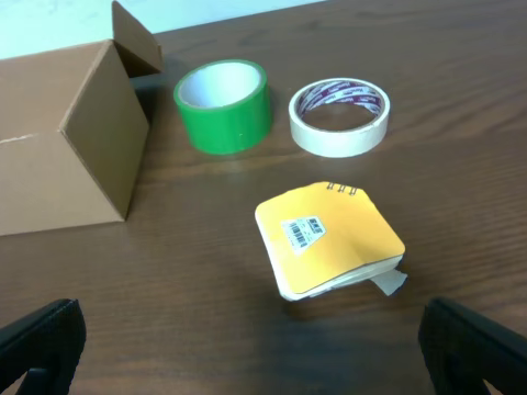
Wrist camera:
1. Before grasping the green roll at (x=222, y=94), what lateral and vertical alignment move is needed? [centimeters]
left by 3.0 / up by 1.3
2. How far forward must the end effector still travel before its fingertips draw level with the box at (x=24, y=125)? [centimeters]
29.9
3. Am I, at my fingertips, closer than 35 centimeters to the tape roll at (x=346, y=143)?
Yes
4. How far does the hand need to go straight ahead to be even with the green roll at (x=222, y=94)? [centimeters]
30.7
5. For alignment with the box at (x=24, y=125), what lateral step should the arm take? [centimeters]
left by 24.1
